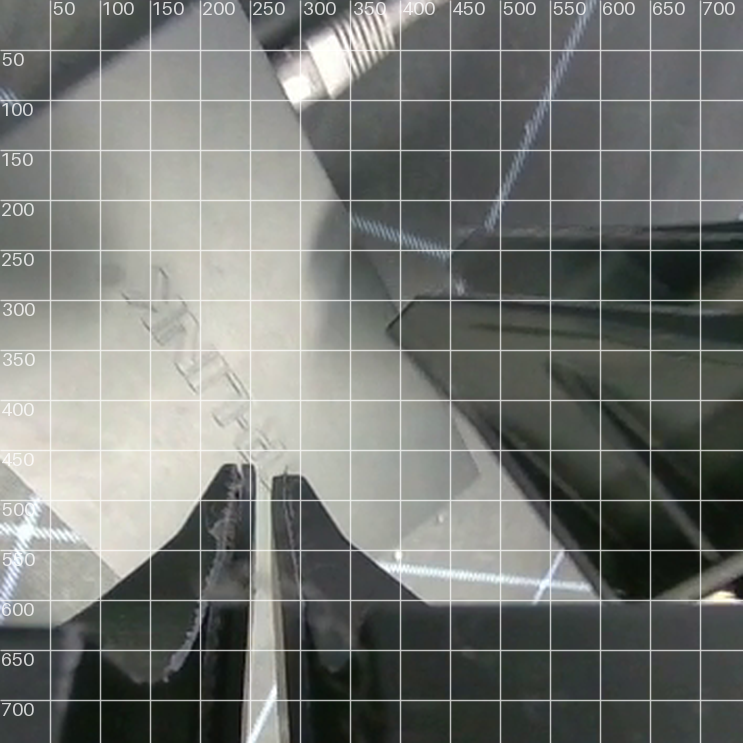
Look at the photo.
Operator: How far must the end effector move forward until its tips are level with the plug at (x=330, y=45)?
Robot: 99mm
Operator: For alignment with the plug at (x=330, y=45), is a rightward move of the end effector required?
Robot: yes
